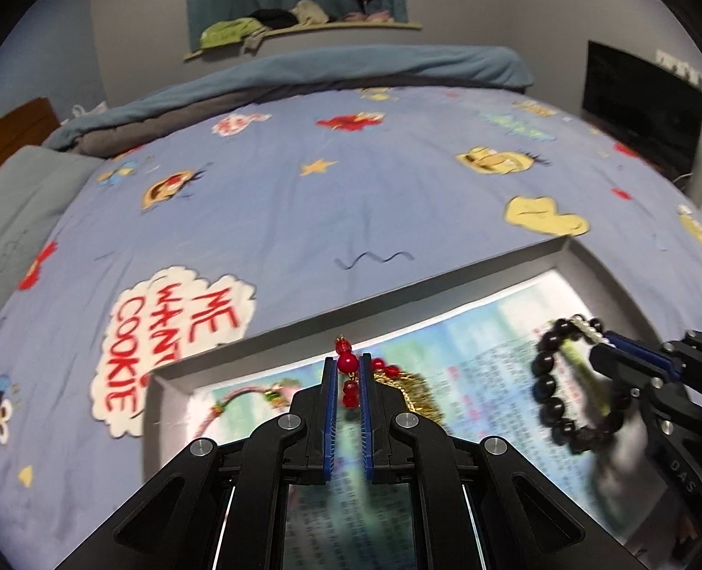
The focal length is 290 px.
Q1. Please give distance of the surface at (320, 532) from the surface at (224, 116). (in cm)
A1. 84.2 centimeters

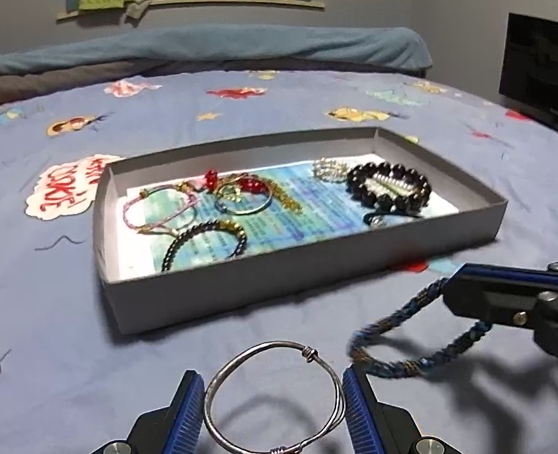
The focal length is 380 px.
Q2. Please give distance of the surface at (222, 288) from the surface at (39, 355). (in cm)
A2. 10.9 centimeters

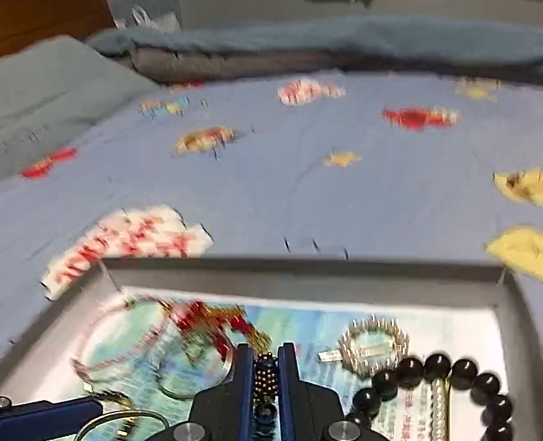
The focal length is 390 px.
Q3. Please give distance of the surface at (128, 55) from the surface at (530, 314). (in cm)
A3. 132.3 centimeters

